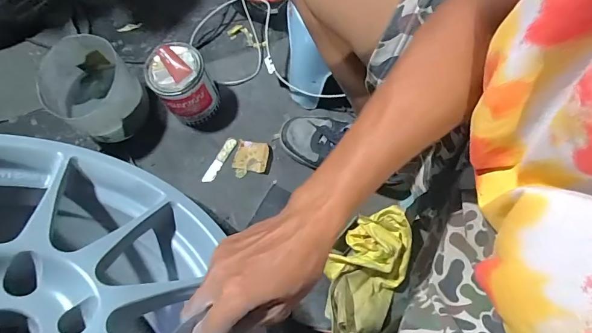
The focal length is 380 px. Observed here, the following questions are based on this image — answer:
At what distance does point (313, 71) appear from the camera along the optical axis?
0.679 metres

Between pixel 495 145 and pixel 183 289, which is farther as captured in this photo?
pixel 183 289

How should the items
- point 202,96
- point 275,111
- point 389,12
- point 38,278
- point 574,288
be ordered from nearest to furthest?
point 574,288
point 38,278
point 389,12
point 202,96
point 275,111

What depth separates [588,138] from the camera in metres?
0.211

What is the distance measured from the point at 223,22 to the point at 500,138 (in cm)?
70.5

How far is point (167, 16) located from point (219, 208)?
472mm

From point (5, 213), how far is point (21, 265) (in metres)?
0.148

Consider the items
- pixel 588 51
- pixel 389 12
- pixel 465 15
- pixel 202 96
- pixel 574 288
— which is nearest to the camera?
pixel 574 288

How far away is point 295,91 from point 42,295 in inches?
20.93

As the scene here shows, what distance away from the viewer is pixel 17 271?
14.27 inches

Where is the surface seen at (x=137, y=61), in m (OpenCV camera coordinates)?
(-0.348, -0.229, 0.832)

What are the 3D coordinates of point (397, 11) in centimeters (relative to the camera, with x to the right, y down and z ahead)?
(10.0, -15.2, 37.2)

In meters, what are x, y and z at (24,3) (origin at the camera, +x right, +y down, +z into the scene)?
(-0.588, -0.353, 0.821)

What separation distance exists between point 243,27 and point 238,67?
95 mm

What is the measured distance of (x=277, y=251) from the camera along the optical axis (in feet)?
0.991

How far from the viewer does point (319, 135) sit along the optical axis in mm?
695

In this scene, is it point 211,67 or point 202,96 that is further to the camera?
point 211,67

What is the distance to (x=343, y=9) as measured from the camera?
0.410 meters

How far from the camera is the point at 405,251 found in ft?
2.036

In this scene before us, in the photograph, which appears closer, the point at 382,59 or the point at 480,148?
the point at 480,148

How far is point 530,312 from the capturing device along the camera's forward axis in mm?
219

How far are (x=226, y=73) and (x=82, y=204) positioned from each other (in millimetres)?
430

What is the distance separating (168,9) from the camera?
34.18 inches
